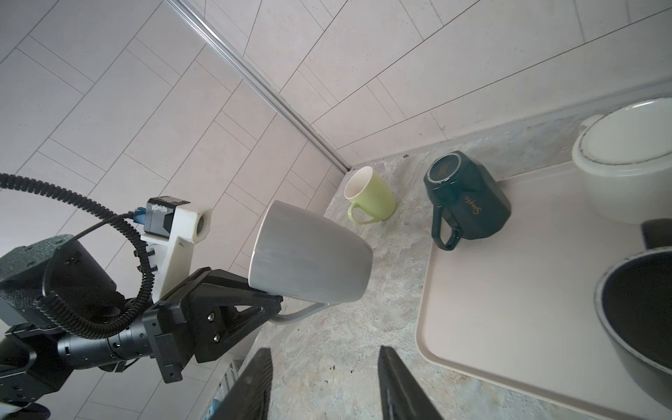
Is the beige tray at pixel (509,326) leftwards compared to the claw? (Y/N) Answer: N.
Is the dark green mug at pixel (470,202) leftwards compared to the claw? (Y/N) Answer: N.
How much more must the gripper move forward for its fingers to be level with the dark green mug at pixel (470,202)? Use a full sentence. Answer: Measured along the approach axis, the fingertips are short of the dark green mug at pixel (470,202) by 0.241 m.
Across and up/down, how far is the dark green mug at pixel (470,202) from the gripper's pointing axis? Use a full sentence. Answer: The in-plane displacement from the gripper axis to the dark green mug at pixel (470,202) amounts to 0.197 m right and 0.033 m down.
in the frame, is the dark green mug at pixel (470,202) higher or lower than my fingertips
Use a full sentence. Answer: In the frame, the dark green mug at pixel (470,202) appears higher than the fingertips.
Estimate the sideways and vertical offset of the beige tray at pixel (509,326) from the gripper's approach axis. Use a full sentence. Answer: Aligning the claw with the beige tray at pixel (509,326) in the tool frame takes 0.220 m right and 0.141 m down.
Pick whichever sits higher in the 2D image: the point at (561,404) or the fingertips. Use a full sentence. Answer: In the 2D image, the fingertips appear higher than the point at (561,404).
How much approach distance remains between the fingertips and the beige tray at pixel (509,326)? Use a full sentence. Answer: The approach-axis offset between the TCP and the beige tray at pixel (509,326) is 0.140 m.
